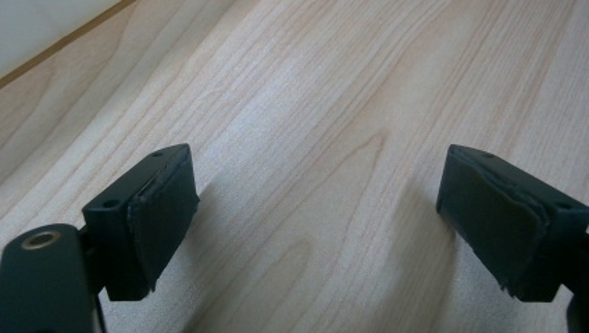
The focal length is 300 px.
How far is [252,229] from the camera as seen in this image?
0.318ft

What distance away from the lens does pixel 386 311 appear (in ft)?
0.29

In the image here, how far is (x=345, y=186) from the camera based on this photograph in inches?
4.07

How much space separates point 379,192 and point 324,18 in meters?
0.09

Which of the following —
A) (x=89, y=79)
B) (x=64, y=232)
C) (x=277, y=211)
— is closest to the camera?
(x=64, y=232)

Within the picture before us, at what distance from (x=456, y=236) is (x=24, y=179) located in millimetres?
147

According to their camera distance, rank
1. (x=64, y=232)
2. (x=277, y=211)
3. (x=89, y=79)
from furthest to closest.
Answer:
(x=89, y=79) > (x=277, y=211) > (x=64, y=232)

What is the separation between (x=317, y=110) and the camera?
0.381ft

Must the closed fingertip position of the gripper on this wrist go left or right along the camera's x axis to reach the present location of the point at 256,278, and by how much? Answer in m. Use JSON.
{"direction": "left", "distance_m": 0.022}

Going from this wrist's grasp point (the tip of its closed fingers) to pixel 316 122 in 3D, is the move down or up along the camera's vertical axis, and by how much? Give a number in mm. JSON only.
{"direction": "up", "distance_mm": 23}

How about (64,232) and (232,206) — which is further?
(232,206)

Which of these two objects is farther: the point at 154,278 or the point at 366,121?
the point at 366,121

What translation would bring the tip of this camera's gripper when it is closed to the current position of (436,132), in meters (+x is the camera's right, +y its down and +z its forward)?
(0.043, -0.019, 0.000)

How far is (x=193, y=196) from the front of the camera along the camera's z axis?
95mm

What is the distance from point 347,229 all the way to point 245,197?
0.117 feet

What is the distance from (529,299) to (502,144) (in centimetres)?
6.7

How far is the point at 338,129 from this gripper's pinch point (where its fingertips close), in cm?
2.1

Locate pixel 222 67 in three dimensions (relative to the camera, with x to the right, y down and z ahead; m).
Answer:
(-0.029, -0.041, 0.125)

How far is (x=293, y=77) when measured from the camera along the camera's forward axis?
0.12 m

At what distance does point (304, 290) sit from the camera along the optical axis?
9.0cm

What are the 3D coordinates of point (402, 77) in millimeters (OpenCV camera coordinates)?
(45, -37, 123)

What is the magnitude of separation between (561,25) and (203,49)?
162 millimetres

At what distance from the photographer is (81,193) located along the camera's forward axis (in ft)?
0.33

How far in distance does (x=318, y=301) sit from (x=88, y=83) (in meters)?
0.12

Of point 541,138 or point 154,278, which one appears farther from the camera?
point 541,138

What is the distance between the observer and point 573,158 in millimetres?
108

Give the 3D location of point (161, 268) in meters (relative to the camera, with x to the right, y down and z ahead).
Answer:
(-0.031, 0.024, 0.071)
